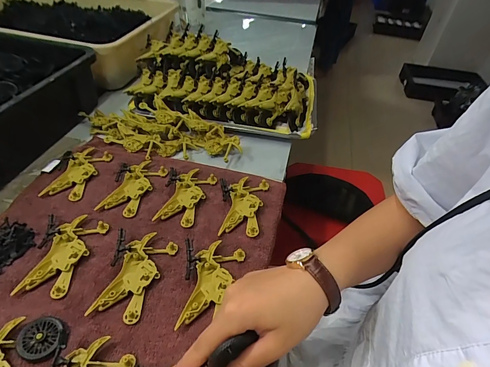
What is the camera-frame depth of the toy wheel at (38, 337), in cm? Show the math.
Opposite edges: (15, 340), (67, 340)
True span parallel to the image plane ≈ 4.7 cm
Span in pixels = 67 − 15 = 52 px
Focal length ≈ 310 px
Distance = focal length × true span / span in pixels = 310 × 4.7 / 52 = 28.0 cm
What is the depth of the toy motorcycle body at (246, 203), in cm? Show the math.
Opposite edges: (248, 176), (248, 236)
True span parallel to the image plane ≈ 8.2 cm
Span in pixels = 236 − 176 = 60 px
Distance = focal length × true span / span in pixels = 310 × 8.2 / 60 = 42.4 cm
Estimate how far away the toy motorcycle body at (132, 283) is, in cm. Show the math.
Opposite edges: (172, 241), (123, 321)
True span parallel to the image plane ≈ 10.3 cm
Span in pixels = √((172 − 123)² + (321 − 241)²) = 94 px
Distance = focal length × true span / span in pixels = 310 × 10.3 / 94 = 34.0 cm
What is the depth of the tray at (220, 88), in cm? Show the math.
Opposite edges: (136, 59), (314, 100)
True span parallel to the image plane ≈ 35.8 cm
Span in pixels = √((314 − 136)² + (100 − 59)²) = 183 px
Distance = focal length × true span / span in pixels = 310 × 35.8 / 183 = 60.6 cm
